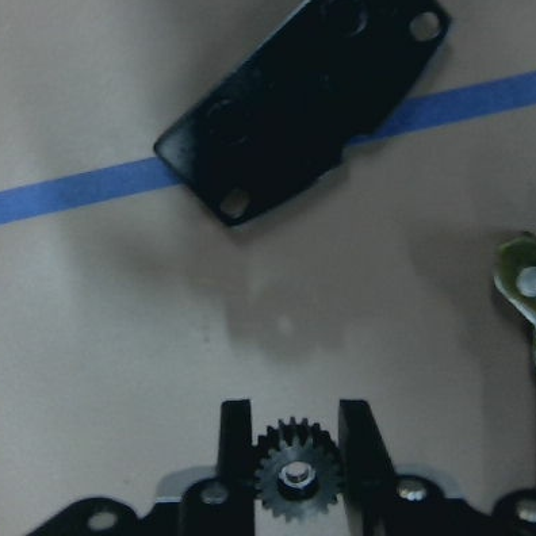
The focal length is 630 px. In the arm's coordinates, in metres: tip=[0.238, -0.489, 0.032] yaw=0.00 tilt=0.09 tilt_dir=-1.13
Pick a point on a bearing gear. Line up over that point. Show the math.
Bearing gear: at (297, 477)
Going straight down, the gripper lands at: (294, 438)
Offset right in the image ≈ -0.001 m
Offset up in the image ≈ -0.006 m
Image right, in the arm's axes = (cos(yaw), sin(yaw)) = (cos(0.00), sin(0.00)) = (1.000, 0.000)
Image up, in the arm's axes = (-sin(yaw), cos(yaw)) = (0.000, 1.000)
Move = offset right · image right + offset up · image up = -0.001 · (1.000, 0.000) + (-0.006) · (0.000, 1.000) = (-0.001, -0.006) m
Goal = tip + move = (0.238, -0.489) + (-0.001, -0.006) = (0.237, -0.495) m
Length of the move = √((-0.001)² + (-0.006)²) = 0.006 m
Lined up before the move (within 0.02 m)? 0.006 < 0.02, so yes
